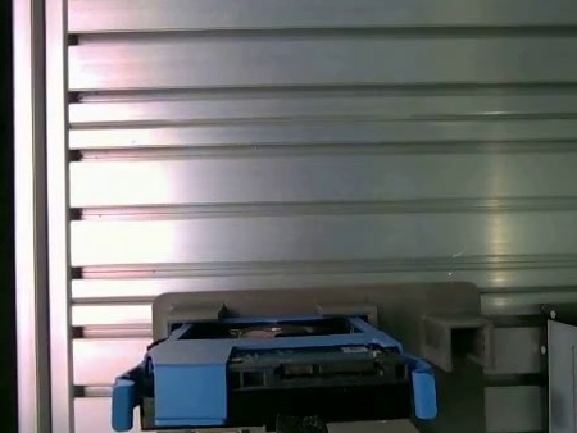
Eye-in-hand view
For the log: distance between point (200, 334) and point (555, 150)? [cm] 26.7
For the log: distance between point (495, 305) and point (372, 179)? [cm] 11.9
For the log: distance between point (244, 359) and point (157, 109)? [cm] 20.7
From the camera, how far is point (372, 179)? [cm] 34.4
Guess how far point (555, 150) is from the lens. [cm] 35.1
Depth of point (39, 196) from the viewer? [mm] 334
